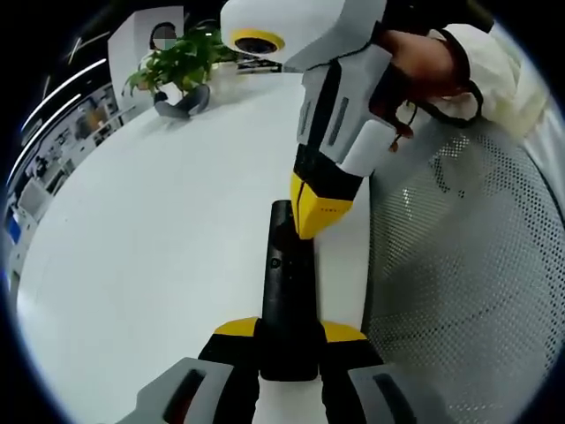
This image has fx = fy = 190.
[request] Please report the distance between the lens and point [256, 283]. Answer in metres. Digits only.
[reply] 0.143
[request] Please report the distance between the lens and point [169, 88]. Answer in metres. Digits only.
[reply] 0.388
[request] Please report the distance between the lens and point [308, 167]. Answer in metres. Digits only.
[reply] 0.111
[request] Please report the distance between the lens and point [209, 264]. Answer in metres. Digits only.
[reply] 0.152
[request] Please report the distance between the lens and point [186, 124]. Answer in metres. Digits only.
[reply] 0.375
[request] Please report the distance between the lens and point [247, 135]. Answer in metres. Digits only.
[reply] 0.301
